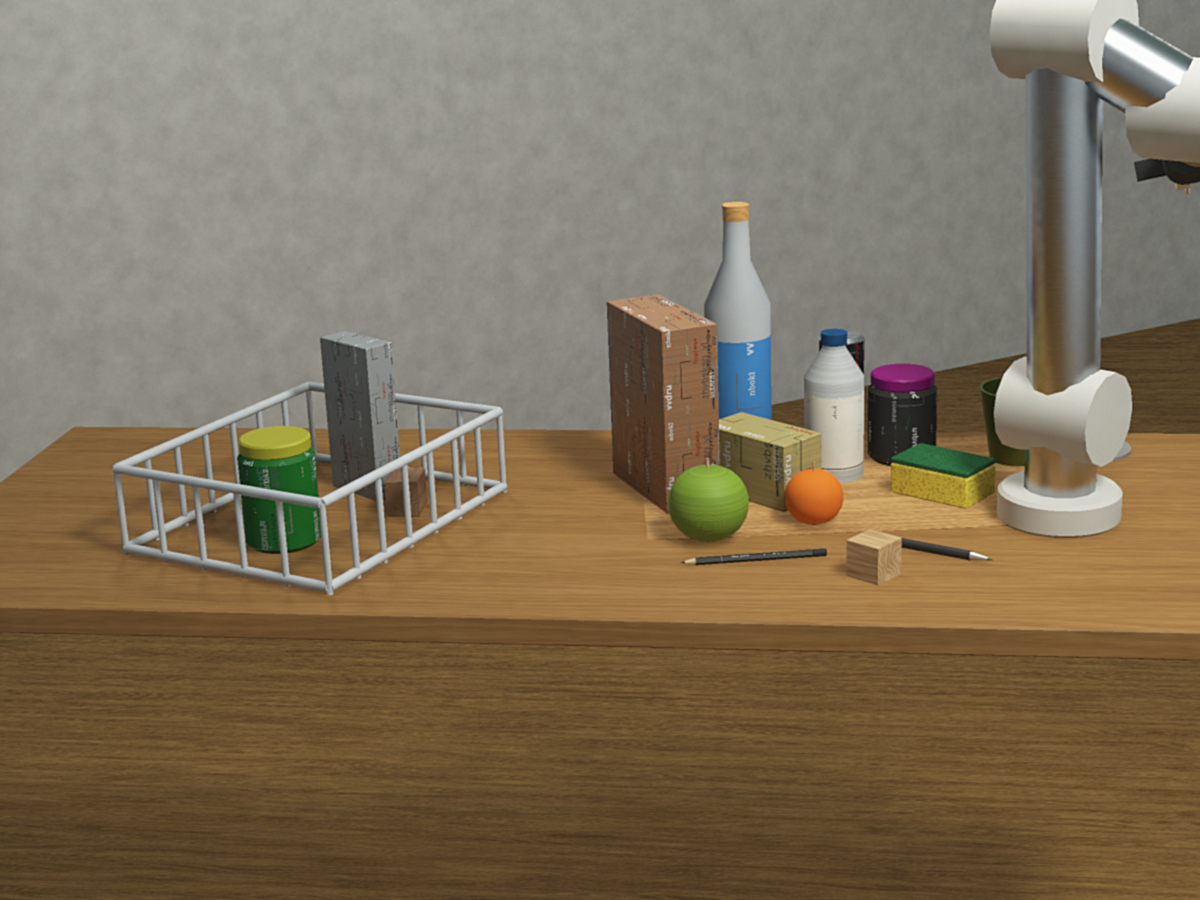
Prompt: What's the range from the camera to the pen located at <942, 550>?
Response: It's roughly 1.89 meters from the lens.

Prompt: Roughly how far is the jar located at <282, 472> from the pen located at <942, 550> in the actual scene?
Response: Around 0.68 meters, point to point.

Prompt: How far is the jar located at <282, 472> from where the picture was taken?
Response: The camera is 1.93 meters from the jar located at <282, 472>.

